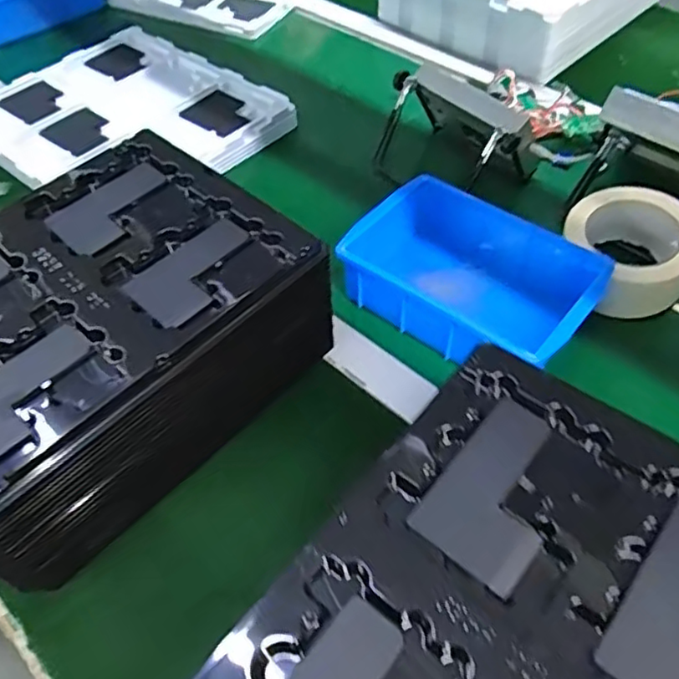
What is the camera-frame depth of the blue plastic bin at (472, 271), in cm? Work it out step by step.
Edges: (350, 227), (576, 331)
True size parallel to the image plane ≈ 21.9 cm
Size in pixels = √((576 - 350)² + (331 - 227)²) = 249 px
Focal length ≈ 620 px
Distance from the camera = focal length × true size / size in pixels = 620 × 21.9 / 249 = 54.5 cm
